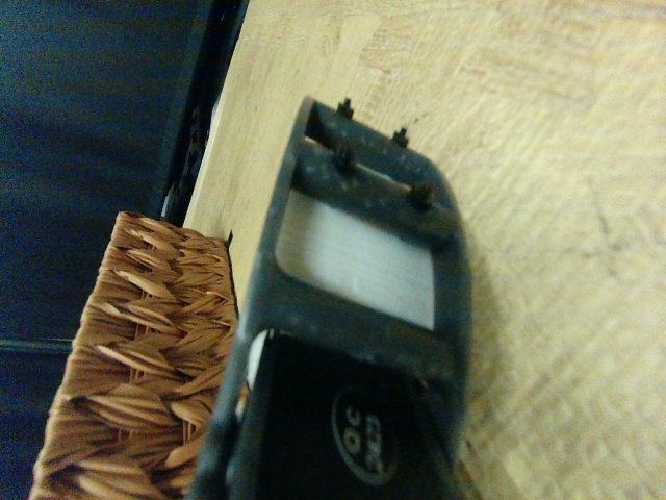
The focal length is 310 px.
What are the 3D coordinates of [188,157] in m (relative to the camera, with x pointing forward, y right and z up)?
(0.651, -0.258, 0.163)

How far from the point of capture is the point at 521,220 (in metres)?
0.068

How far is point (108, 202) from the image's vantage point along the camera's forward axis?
0.610m

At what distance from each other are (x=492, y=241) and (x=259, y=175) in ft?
0.683

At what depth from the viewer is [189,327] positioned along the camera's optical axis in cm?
17.3

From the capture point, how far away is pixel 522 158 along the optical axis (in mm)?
71

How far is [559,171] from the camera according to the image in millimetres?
64

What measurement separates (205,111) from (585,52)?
67.6cm

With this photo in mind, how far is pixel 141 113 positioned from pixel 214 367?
59.5 cm

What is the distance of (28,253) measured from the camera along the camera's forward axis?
0.570 metres

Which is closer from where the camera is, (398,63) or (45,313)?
(398,63)

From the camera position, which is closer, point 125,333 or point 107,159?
point 125,333

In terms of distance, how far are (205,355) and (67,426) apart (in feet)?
0.213

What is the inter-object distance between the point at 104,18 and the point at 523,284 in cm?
72.0

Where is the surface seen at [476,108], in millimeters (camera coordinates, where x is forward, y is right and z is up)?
(85, 49, 36)

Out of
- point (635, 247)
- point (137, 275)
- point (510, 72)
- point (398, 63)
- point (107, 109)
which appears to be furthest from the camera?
point (107, 109)

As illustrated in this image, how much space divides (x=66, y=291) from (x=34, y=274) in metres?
0.062

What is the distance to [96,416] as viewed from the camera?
0.380ft

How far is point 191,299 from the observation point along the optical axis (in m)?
0.193

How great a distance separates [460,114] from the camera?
0.090m

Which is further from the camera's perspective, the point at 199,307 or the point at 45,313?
the point at 45,313

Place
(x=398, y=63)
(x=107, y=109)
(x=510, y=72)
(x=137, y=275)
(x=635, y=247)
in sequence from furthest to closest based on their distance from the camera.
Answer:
1. (x=107, y=109)
2. (x=137, y=275)
3. (x=398, y=63)
4. (x=510, y=72)
5. (x=635, y=247)

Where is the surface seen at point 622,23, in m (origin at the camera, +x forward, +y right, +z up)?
(0.059, 0.067, 0.045)
